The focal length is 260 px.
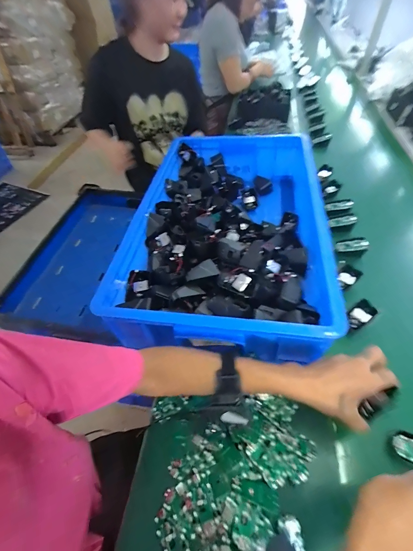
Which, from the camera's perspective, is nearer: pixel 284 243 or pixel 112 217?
pixel 284 243

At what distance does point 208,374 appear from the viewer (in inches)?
13.94

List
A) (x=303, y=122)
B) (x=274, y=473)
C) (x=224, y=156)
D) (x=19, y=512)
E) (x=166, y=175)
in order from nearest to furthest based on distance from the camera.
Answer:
(x=19, y=512)
(x=274, y=473)
(x=166, y=175)
(x=224, y=156)
(x=303, y=122)

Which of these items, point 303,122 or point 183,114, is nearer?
point 183,114

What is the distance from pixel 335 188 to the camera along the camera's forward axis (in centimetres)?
79.7

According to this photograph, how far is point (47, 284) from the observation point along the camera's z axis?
2.835 feet

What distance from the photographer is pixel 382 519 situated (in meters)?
0.249

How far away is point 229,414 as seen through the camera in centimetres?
36.2

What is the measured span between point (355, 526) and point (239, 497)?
154 mm

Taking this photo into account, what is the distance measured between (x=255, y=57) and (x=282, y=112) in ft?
3.271

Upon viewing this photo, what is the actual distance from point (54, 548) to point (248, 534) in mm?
228

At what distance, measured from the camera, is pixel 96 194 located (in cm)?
106.2

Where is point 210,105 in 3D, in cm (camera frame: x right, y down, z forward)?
(2.3, -100.4, 154.6)

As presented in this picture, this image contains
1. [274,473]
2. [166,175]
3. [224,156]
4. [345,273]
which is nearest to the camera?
[274,473]

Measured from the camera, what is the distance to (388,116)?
1.198m

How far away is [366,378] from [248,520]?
0.788 ft

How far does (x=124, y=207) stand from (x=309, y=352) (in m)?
0.928

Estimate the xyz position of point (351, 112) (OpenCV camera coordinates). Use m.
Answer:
(1.018, -1.145, 1.838)

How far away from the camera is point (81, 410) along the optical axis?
0.968 ft

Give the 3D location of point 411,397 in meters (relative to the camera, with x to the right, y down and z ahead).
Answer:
(0.615, 0.367, 0.786)

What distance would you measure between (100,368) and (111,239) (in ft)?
2.588

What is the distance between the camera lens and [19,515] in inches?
9.70

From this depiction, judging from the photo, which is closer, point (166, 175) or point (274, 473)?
point (274, 473)
